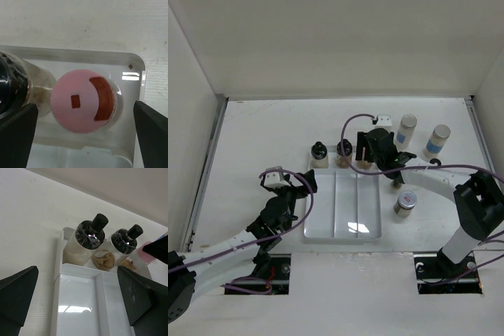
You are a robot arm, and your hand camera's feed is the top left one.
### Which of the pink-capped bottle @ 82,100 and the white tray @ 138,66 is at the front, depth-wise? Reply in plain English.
The pink-capped bottle, I think.

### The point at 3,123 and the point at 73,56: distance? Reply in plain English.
approx 15.4 centimeters

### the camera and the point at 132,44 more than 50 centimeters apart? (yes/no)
No

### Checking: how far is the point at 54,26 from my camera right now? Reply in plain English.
About 27.2 centimeters.

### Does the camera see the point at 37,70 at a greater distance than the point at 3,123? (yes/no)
Yes

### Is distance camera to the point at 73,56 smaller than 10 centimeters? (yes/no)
No

